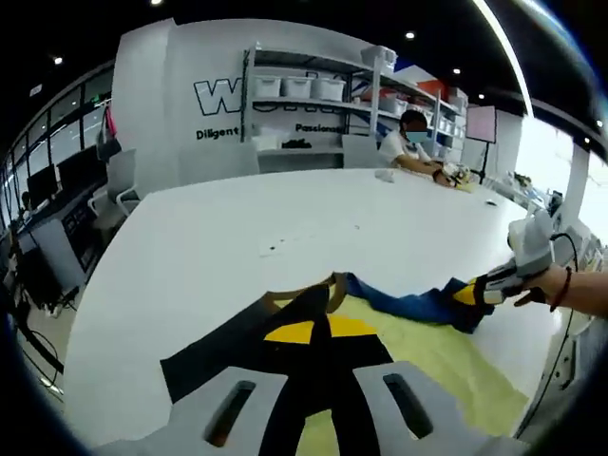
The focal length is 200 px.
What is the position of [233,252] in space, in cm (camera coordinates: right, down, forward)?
(-15.7, 5.2, 39.9)

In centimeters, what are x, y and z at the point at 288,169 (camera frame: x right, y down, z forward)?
(-26.6, -75.9, 256.3)

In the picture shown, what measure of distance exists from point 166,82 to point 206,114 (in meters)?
0.733

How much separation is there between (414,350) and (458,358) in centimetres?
8.0

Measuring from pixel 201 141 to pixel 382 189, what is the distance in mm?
2204

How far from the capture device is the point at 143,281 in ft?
0.945

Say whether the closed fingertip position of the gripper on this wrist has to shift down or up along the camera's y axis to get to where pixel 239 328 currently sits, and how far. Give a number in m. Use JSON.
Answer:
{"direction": "down", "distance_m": 0.089}

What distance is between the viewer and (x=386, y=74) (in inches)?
75.76

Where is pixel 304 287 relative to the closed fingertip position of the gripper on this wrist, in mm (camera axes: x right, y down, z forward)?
(-4, 50, 203)

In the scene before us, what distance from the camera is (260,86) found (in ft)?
5.234

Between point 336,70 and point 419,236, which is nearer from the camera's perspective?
point 419,236

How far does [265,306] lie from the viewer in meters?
0.283

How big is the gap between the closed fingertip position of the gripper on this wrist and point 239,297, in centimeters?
21.2

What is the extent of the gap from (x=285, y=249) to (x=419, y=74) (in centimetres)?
458.8

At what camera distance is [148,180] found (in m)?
1.853

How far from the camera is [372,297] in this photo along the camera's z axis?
293mm

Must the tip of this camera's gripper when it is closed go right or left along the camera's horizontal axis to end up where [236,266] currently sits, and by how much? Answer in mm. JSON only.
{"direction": "left", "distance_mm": 135}

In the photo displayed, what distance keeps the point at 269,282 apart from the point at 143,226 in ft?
1.531

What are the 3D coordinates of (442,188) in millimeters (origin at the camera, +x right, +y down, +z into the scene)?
(758, -221, 948)

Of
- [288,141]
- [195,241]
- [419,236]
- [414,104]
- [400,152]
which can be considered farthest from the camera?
[414,104]

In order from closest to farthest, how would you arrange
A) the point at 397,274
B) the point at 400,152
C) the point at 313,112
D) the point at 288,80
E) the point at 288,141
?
1. the point at 397,274
2. the point at 400,152
3. the point at 288,80
4. the point at 288,141
5. the point at 313,112

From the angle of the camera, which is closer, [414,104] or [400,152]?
[400,152]

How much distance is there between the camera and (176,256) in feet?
1.213

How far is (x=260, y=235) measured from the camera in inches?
18.13

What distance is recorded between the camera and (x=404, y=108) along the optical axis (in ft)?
7.561

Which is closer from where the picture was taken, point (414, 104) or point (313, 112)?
point (313, 112)

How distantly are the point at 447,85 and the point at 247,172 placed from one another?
527.3cm
